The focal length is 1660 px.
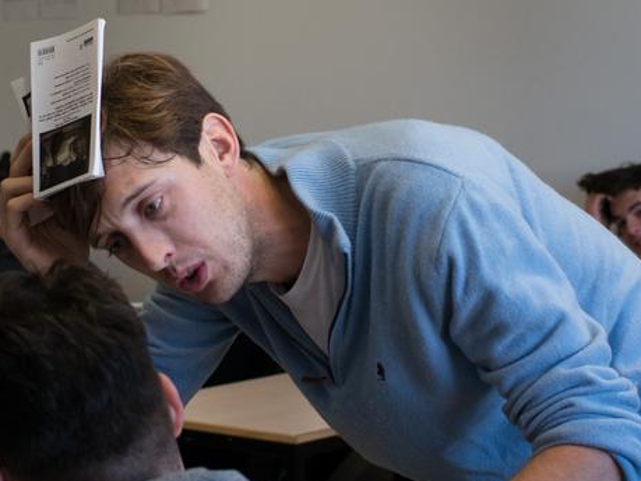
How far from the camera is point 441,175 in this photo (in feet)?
5.40

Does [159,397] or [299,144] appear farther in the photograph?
[299,144]

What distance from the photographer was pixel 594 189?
14.1ft

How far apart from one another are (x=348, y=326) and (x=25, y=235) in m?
0.36

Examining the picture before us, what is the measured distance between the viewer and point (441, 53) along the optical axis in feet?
15.7

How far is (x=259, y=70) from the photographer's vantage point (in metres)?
5.32

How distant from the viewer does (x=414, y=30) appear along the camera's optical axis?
15.9 ft

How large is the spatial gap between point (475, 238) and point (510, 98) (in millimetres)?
3101

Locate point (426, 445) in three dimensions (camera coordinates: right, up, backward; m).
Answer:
(0.11, -0.22, -1.82)

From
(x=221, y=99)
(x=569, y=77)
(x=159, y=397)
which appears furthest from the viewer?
(x=221, y=99)

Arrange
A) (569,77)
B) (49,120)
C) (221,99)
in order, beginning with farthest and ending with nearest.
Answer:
(221,99)
(569,77)
(49,120)

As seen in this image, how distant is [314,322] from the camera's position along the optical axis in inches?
70.6

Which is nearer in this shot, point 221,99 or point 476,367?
point 476,367

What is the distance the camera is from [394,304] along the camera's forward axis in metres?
1.69

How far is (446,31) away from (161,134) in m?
3.23

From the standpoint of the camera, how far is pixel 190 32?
551 centimetres

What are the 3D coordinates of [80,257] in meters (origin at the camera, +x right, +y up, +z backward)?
(-0.27, -0.02, -1.83)

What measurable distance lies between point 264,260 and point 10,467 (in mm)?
535

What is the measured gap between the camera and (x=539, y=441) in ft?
5.20

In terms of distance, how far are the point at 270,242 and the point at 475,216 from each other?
250mm

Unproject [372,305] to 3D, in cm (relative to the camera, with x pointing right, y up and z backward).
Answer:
(5, -7, -173)

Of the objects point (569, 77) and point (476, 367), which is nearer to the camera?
point (476, 367)

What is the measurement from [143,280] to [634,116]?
1.86 metres
